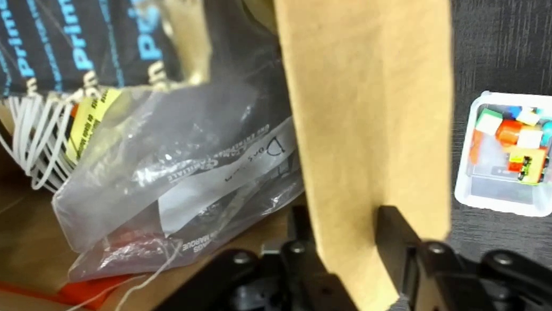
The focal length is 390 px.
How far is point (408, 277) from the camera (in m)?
0.136
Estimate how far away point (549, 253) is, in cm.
129.7
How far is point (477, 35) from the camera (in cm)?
109.9
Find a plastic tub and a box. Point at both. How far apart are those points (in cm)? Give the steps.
Plastic tub: at (499, 185), depth ≈ 123.2 cm
Box: at (360, 86), depth ≈ 15.2 cm
Gap in the image plane ≈ 67.7 cm
Depth gap = 123.2 - 15.2 = 108.0 cm
Total distance = sqrt(gap in the image plane^2 + depth gap^2) = sqrt(67.7^2 + 108.0^2) = 127.5 cm
